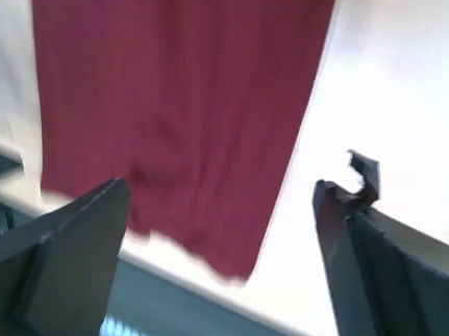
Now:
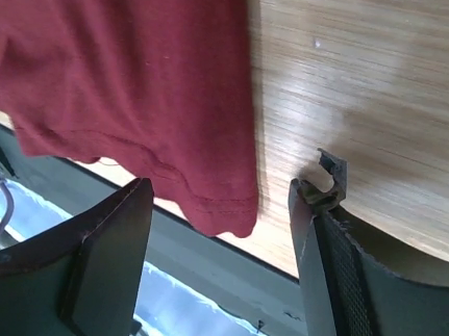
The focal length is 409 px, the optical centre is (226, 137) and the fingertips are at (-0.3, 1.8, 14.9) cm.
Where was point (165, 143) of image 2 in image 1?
[208, 225]
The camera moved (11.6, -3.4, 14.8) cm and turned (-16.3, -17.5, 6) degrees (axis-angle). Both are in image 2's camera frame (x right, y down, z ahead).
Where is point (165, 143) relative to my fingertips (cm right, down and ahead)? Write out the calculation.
Same point in image 1: (208, 225)
Lens distortion: small
Without the rotation = (208, 225) rotated by (16.3, 17.5, -6) degrees = (339, 102)
Disparity in x = 339 - 165 = 174 px
Pixels from centre = 339 - 226 = 113 px
Depth = (focal length * move right - pixels from centre * move ahead) / disparity = (409 * 11.6 - 113 * 14.8) / 174 = (4744.4 - 1672.4) / 174 = 3072 / 174 = 17.7 cm
Right of the camera = (x - centre x) * depth / focal length = (165 - 226) * 17.7 / 409 = -2.6 cm
Down from the camera = (y - centre y) * depth / focal length = (143 - 137) * 17.7 / 409 = 0.3 cm
From the fingertips = (right, down, depth) - fingertips = (-2.6, 0.3, 17.7) - (-0.3, 1.8, 14.9) = (-2.3, -1.5, 2.8) cm
Between the fingers? no
